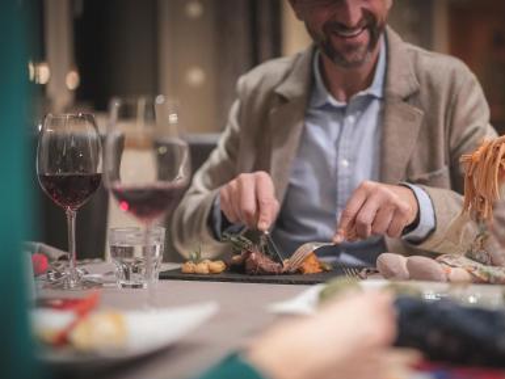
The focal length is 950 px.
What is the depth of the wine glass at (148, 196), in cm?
103.9
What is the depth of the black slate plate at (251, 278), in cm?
146.7
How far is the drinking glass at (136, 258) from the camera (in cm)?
144.7
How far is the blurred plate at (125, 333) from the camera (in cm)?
86.2
